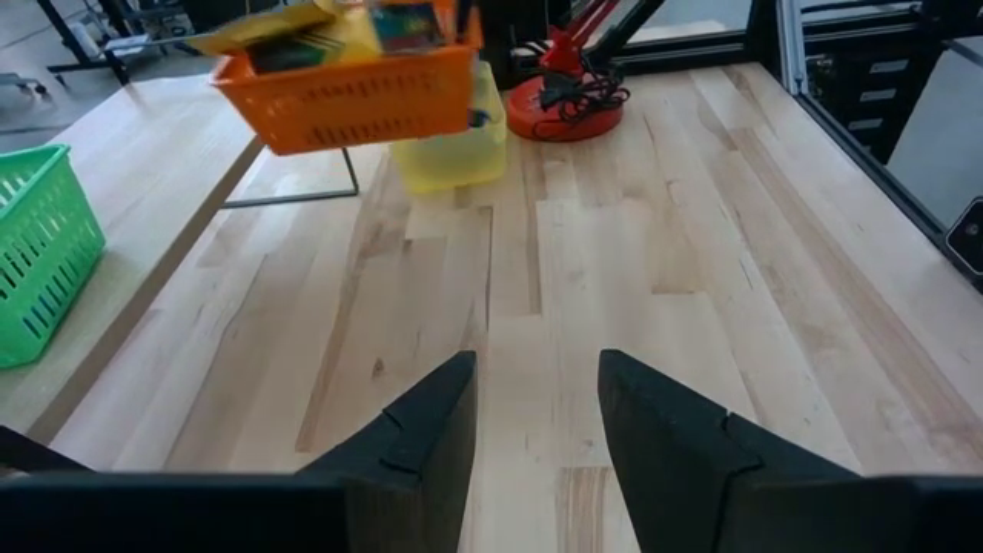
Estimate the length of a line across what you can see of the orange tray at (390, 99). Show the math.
Real size ≈ 14.0 cm
Edges: (241, 112), (471, 70)
Size in pixels = √((471 − 241)² + (112 − 70)²) = 234 px
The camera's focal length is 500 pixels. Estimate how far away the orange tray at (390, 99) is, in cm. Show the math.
Depth = focal length × real size ÷ size in pixels = 500 × 14.0 ÷ 234 = 29.9 cm
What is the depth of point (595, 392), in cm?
34.4
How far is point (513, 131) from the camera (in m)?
0.618
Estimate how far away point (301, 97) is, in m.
0.291
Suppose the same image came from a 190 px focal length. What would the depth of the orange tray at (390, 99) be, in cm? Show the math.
Depth = focal length × real size ÷ size in pixels = 190 × 14.0 ÷ 234 = 11.4 cm
